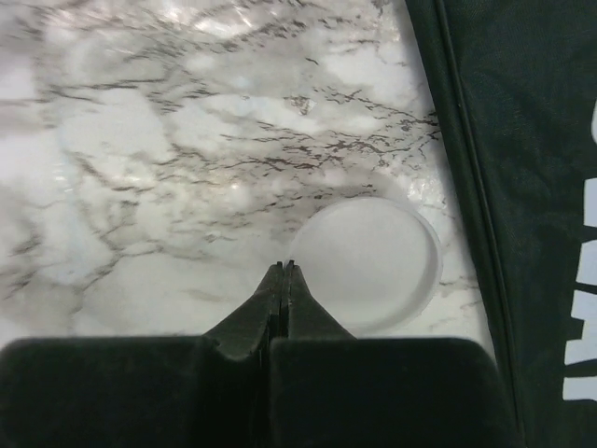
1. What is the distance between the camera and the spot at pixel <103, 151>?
5.8 inches
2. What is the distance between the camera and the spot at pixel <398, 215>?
6.1 inches
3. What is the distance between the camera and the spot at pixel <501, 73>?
5.1 inches
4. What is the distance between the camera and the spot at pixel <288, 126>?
5.7 inches
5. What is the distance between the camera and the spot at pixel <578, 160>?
5.7 inches
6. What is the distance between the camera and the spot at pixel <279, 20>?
5.1 inches
